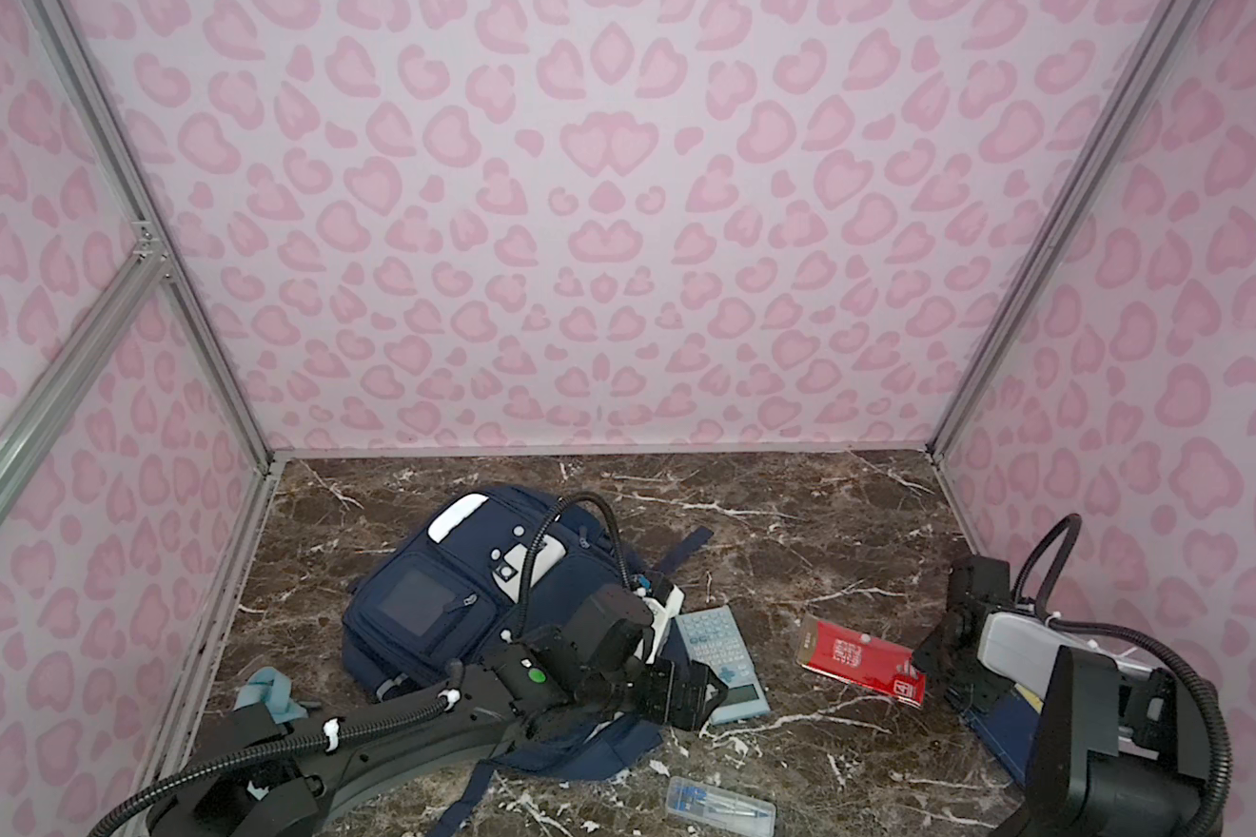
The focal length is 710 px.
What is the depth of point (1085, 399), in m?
0.944
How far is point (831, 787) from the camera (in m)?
0.869
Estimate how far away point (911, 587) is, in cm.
105.5
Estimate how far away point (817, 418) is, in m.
1.222
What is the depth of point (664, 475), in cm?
120.0
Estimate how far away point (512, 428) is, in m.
1.234
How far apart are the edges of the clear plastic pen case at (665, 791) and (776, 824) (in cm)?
13.4
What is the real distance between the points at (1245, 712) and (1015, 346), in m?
0.565
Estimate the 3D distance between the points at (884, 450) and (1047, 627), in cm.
66.2
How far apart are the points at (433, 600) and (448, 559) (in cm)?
6.2
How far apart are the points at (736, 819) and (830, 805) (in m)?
0.119
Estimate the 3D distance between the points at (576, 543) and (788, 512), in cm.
36.0
